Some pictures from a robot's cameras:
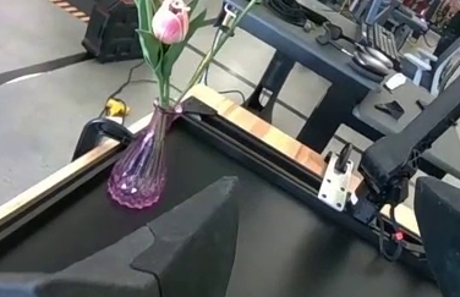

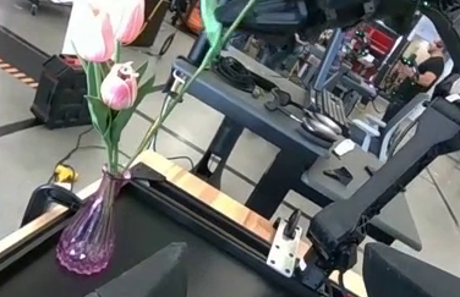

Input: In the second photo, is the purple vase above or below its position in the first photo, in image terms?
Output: below
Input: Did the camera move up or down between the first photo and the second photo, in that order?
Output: up
